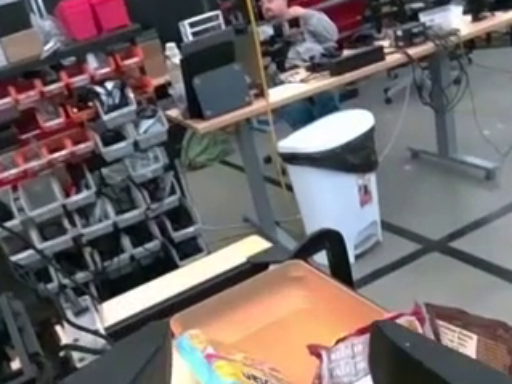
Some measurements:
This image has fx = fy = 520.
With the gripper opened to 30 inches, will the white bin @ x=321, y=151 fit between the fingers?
Yes
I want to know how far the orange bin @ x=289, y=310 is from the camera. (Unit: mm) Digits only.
676
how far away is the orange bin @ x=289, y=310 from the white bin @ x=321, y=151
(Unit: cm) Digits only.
155.4
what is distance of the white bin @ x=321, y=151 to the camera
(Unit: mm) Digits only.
2115
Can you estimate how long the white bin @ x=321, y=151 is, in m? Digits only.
0.632
